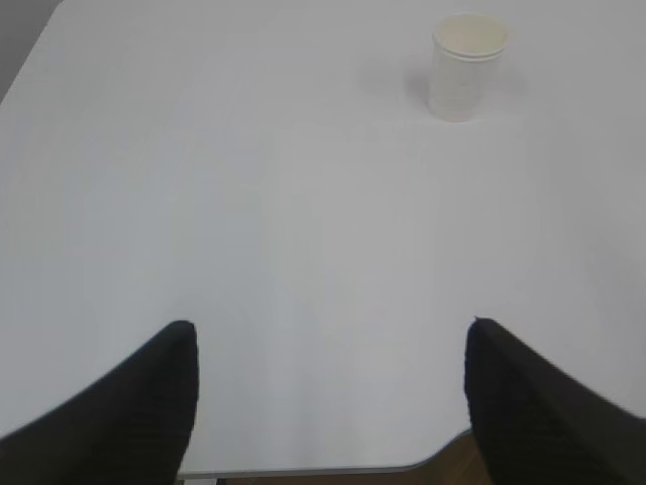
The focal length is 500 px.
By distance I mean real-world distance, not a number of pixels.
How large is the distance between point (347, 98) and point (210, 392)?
0.35m

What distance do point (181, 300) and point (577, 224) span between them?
1.150 ft

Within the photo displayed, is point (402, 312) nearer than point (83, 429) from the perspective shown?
No

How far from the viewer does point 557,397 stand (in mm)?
82

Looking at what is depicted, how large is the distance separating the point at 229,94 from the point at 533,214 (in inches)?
13.42

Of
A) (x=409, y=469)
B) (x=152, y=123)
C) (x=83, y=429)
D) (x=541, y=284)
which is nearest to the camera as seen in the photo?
(x=83, y=429)

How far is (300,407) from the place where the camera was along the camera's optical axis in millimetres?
347

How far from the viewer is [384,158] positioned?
1.635 feet

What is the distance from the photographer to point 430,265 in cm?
42.0

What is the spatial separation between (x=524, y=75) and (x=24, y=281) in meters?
0.55

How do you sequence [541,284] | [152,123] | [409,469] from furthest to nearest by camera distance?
[152,123] > [541,284] > [409,469]

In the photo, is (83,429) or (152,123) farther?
(152,123)

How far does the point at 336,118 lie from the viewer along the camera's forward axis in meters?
0.53

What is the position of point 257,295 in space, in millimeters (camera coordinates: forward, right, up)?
(401, -53, -56)

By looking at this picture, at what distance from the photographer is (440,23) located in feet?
1.60

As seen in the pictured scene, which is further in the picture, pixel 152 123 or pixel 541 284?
pixel 152 123

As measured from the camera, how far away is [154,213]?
45.1 cm

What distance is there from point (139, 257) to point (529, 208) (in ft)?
1.15

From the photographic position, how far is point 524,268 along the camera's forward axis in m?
0.42

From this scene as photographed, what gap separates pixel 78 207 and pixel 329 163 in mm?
237

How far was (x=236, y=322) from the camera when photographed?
1.267 ft

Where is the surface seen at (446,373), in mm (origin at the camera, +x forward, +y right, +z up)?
(363, 90, -107)

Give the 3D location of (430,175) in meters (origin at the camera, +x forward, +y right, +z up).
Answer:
(0.485, 0.105, 0.049)
